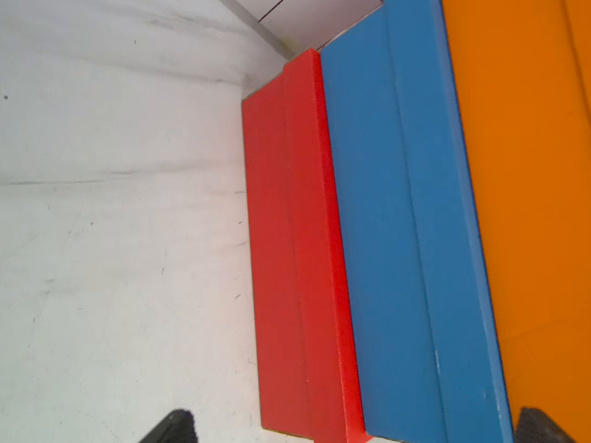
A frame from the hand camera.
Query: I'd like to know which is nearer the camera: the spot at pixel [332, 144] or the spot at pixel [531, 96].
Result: Closer: the spot at pixel [531, 96]
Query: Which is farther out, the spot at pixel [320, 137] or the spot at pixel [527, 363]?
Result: The spot at pixel [320, 137] is deeper.
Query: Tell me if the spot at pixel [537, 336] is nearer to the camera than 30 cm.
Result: yes
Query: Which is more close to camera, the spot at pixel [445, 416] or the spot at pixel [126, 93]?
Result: That's the spot at pixel [445, 416].
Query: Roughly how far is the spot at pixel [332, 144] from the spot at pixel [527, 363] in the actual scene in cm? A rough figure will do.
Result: Approximately 22 cm.
